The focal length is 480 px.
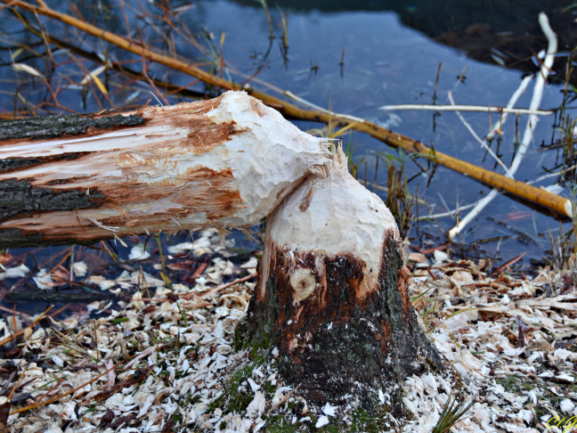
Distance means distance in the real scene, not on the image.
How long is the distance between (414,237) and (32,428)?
2.56 meters

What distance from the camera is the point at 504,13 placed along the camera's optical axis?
554 cm

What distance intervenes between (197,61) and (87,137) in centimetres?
374

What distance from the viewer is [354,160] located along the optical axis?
390 cm

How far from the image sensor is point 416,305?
7.51 feet

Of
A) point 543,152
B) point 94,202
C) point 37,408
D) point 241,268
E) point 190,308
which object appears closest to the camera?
point 94,202

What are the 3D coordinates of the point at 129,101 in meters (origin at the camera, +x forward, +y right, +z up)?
(4.44, -1.47, 1.07)

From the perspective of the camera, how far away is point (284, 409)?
152 centimetres

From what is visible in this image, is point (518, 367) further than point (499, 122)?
No

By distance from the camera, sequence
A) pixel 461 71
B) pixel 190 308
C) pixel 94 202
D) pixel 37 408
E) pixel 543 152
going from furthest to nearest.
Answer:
pixel 461 71 > pixel 543 152 > pixel 190 308 > pixel 37 408 > pixel 94 202

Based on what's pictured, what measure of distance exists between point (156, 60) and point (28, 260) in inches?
80.2

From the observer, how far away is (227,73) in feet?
15.4

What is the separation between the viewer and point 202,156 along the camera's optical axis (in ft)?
4.78

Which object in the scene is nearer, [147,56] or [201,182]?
[201,182]

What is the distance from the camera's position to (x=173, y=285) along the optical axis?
284cm

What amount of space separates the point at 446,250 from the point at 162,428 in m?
2.24

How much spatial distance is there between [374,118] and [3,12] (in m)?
4.00

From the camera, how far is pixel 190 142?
147 centimetres

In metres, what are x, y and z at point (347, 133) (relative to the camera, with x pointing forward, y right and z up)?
(4.10, 0.50, 0.71)

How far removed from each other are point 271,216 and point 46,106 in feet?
11.1

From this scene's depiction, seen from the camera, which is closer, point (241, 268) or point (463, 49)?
point (241, 268)

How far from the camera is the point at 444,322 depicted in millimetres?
2178

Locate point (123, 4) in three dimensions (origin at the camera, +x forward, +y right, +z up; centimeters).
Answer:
(538, -185, 238)
